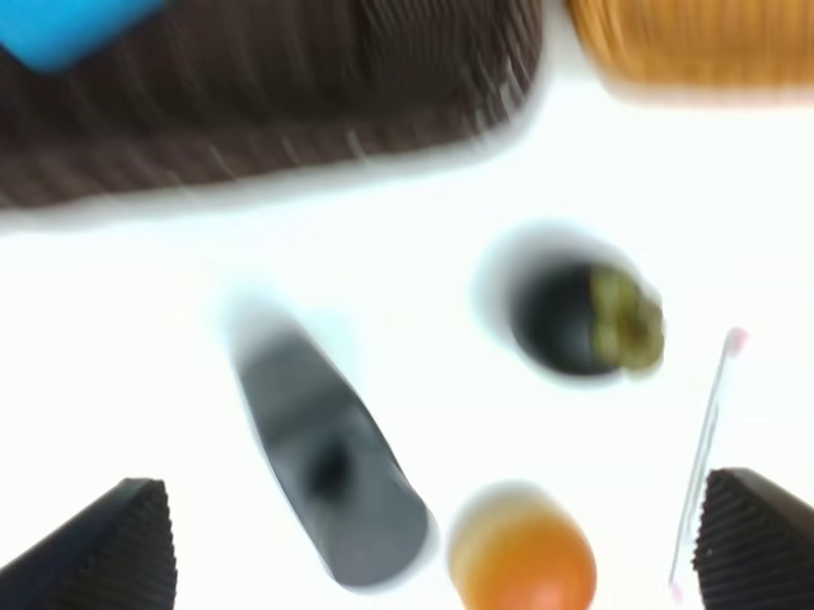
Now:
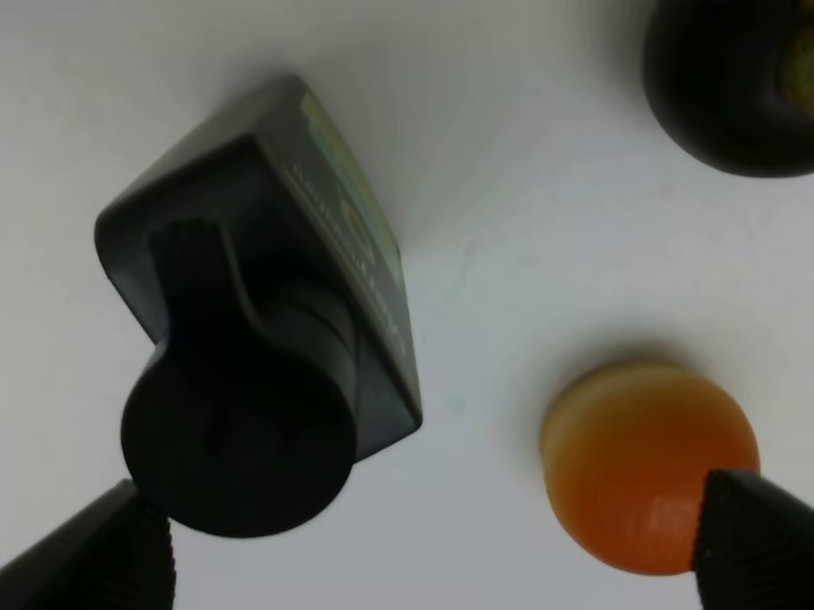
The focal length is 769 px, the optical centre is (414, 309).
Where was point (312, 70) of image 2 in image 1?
[290, 304]
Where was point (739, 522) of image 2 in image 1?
on the gripper
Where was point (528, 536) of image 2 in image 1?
out of view
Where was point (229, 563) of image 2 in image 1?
out of view
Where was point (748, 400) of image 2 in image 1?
[575, 511]
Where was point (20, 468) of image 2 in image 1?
out of view
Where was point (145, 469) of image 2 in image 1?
moved
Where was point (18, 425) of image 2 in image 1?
hidden
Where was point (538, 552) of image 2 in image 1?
out of view
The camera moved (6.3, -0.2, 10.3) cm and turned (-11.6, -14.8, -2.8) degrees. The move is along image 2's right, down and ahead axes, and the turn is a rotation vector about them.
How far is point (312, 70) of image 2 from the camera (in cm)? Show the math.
Same point in image 1: (290, 304)
Lens distortion: small
Corrected for the turn = (290, 304) rotated by (11.6, 14.8, 2.8) degrees = (494, 145)
Disparity in x = 494 - 312 = 182 px
Pixels from centre = 494 - 414 = 80 px
Depth = (focal length * move right - pixels from centre * move ahead) / disparity = (769 * 6.3 - 80 * 10.3) / 182 = (4844.7 - 824) / 182 = 4020.7 / 182 = 22.1 cm
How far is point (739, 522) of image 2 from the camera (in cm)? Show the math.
Same point in image 1: it moves with the camera, so can't triangulate
Depth ~ 10.3 cm
